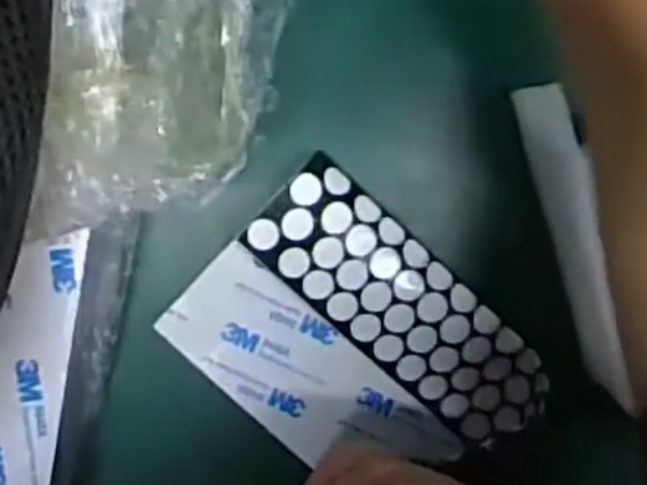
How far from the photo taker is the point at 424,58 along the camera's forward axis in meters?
0.285

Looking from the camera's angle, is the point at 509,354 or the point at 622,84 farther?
the point at 509,354

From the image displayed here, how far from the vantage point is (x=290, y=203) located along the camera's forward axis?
267mm

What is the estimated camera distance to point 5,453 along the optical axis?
25.0 cm

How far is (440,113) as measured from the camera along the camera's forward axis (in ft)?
0.948

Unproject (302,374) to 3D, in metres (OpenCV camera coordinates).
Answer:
(-0.007, 0.045, 0.289)

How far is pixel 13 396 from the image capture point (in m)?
0.247

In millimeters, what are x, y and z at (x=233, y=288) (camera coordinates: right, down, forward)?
(-30, 15, 284)

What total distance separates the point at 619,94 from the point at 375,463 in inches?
4.65

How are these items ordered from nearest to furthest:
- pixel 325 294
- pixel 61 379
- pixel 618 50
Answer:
pixel 618 50, pixel 61 379, pixel 325 294

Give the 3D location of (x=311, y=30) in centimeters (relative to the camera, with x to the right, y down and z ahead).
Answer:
(-0.4, -7.1, 28.4)

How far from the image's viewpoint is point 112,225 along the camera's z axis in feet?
0.845

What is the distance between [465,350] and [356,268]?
46 millimetres

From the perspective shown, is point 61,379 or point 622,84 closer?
point 622,84

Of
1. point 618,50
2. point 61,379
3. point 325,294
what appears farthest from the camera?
point 325,294

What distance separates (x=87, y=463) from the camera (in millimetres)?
292

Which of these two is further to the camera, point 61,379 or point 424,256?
point 424,256

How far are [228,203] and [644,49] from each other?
6.07 inches

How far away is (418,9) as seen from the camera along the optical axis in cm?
28.1

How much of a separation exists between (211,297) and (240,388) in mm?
33

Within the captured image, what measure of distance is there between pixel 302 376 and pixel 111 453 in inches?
2.82

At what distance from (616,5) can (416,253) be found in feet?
0.381

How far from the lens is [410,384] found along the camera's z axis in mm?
285
